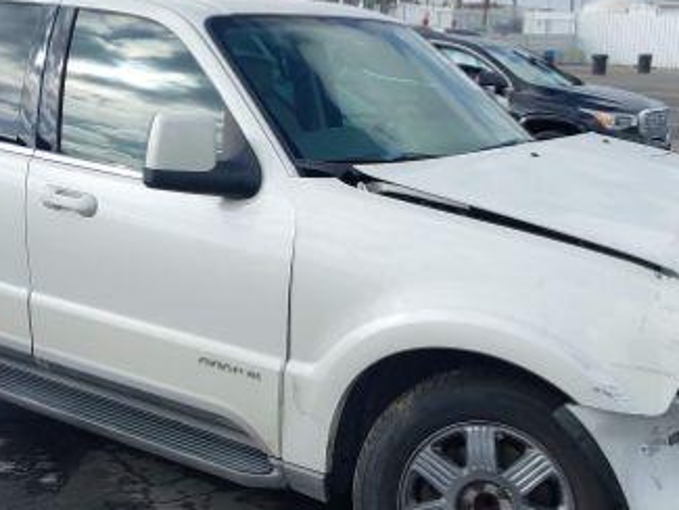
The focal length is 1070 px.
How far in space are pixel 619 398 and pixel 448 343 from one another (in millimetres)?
491

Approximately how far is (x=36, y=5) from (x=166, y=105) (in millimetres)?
827

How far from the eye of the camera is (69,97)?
13.0ft

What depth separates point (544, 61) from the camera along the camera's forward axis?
1426 centimetres

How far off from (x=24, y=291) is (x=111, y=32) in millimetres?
1011

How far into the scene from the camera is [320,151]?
351 cm

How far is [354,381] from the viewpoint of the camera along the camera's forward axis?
320cm

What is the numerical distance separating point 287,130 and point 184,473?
162 centimetres

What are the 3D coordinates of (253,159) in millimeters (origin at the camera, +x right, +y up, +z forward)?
(-271, 300, 3422)

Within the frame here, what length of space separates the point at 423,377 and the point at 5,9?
7.53ft

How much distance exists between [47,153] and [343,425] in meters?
1.54

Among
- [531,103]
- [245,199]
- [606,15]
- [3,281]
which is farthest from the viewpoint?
[606,15]

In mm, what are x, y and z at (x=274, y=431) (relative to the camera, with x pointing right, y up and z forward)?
(-208, -566, 3415)

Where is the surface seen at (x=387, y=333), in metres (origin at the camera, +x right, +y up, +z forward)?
(0.14, -0.23, 3.08)

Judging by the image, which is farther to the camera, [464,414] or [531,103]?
[531,103]

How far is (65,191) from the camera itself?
3820 millimetres

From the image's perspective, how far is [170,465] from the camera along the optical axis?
14.6 feet

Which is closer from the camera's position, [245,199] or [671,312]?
[671,312]

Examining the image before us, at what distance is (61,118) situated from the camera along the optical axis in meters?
3.94

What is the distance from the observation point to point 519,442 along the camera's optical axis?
3.00 metres

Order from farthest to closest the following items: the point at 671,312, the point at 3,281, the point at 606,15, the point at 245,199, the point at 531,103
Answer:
the point at 606,15 → the point at 531,103 → the point at 3,281 → the point at 245,199 → the point at 671,312

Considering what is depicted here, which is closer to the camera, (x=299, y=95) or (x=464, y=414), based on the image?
(x=464, y=414)

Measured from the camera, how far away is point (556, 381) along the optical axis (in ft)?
9.25
